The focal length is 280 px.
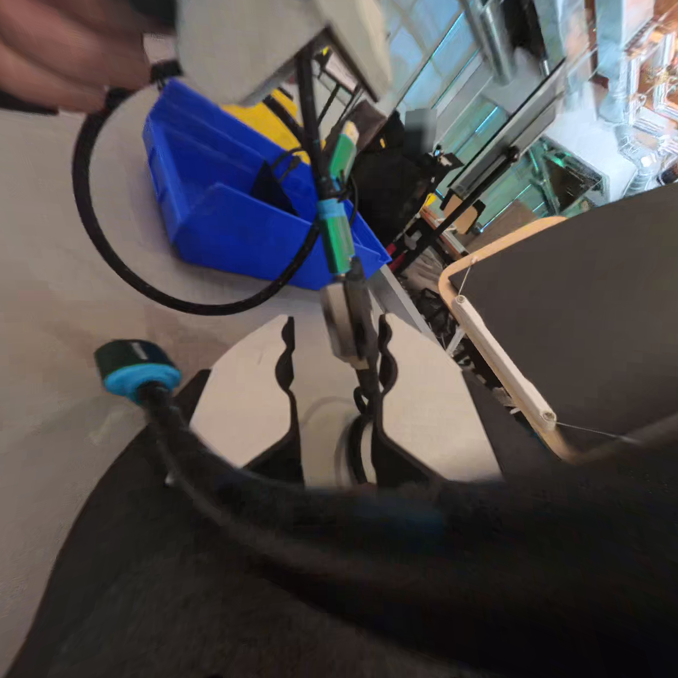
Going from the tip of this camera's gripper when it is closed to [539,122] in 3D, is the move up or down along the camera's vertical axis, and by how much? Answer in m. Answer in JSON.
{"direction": "up", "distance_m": 0.563}

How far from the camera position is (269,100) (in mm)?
166

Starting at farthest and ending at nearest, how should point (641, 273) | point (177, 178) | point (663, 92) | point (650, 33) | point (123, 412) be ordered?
1. point (663, 92)
2. point (650, 33)
3. point (641, 273)
4. point (177, 178)
5. point (123, 412)

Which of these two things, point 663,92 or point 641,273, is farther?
point 663,92

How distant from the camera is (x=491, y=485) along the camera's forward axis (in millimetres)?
61

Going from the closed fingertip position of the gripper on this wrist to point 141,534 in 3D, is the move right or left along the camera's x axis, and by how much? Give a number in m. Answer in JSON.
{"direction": "left", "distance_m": 0.036}

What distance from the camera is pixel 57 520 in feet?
0.462

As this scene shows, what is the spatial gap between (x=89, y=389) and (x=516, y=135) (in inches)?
39.60

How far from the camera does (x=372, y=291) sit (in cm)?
60.2

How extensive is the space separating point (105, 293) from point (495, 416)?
28.2cm

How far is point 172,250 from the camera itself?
1.002 feet

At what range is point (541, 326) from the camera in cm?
39.3

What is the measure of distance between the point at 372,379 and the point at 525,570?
0.110 m

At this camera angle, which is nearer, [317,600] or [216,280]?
[317,600]

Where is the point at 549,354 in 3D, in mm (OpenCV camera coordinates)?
(279, 20, 377)

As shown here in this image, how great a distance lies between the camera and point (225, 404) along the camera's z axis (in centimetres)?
7.9

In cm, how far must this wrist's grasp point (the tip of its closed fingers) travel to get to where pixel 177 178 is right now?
28.5

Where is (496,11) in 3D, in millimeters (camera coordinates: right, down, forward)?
(2223, -4612, 4010)

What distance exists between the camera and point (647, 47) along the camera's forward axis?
285.9cm

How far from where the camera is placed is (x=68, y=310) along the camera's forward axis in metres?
0.204

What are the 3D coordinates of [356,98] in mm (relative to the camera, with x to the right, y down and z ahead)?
(177, -2379, 2816)

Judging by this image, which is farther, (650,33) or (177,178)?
(650,33)

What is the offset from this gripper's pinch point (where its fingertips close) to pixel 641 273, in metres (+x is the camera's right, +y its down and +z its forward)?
(0.424, -0.082, 0.256)

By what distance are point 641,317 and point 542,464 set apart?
467 mm

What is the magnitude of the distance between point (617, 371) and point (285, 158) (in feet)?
1.800

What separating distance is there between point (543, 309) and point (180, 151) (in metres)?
0.543

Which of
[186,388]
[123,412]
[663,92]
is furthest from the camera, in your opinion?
[663,92]
